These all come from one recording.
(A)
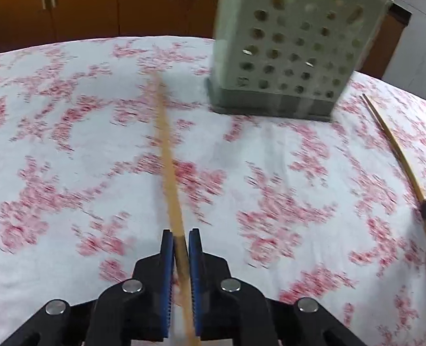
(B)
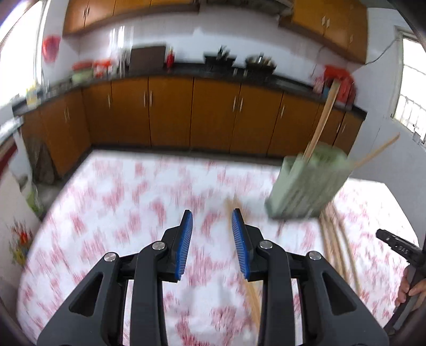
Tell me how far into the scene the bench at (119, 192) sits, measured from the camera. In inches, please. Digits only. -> 11.4
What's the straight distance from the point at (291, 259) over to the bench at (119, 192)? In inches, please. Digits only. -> 12.3
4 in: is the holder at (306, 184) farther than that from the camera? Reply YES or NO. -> YES
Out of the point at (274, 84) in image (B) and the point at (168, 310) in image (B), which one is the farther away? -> point at (274, 84) in image (B)
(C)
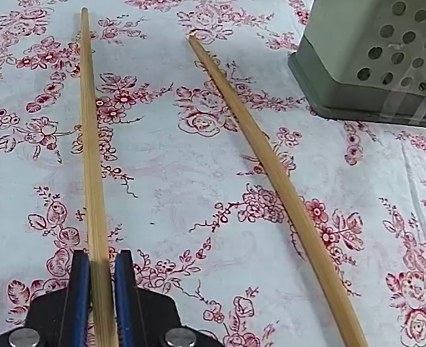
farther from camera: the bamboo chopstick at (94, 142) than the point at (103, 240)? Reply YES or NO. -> YES
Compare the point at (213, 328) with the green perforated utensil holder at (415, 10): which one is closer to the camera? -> point at (213, 328)
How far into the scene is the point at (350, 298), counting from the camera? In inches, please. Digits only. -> 5.5
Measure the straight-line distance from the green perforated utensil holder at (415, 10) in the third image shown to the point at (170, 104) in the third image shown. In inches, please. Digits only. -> 5.3
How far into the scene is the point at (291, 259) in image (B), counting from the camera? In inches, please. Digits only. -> 2.8
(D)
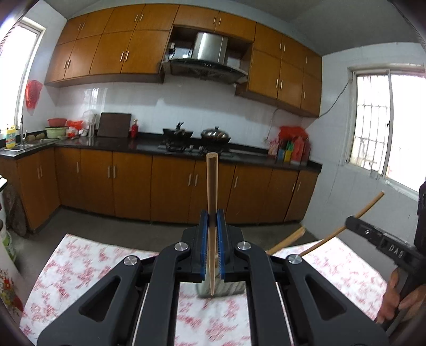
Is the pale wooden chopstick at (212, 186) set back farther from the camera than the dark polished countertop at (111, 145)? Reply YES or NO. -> NO
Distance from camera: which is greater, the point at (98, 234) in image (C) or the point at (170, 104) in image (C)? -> point at (170, 104) in image (C)
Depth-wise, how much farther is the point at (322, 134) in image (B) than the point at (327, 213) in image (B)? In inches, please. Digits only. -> 41.4
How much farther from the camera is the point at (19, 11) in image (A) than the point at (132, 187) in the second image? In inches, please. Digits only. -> 19.3
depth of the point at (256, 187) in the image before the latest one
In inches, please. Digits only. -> 6.3
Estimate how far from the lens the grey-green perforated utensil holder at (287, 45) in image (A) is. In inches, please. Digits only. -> 6.2
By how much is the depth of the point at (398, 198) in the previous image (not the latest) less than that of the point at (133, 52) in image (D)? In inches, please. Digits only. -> 37.1
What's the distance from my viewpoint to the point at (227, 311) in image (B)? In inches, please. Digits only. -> 6.1
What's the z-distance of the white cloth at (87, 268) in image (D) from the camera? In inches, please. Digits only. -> 11.2
